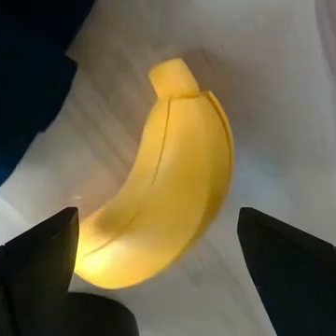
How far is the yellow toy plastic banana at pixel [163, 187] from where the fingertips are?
About 0.9 in straight-line.
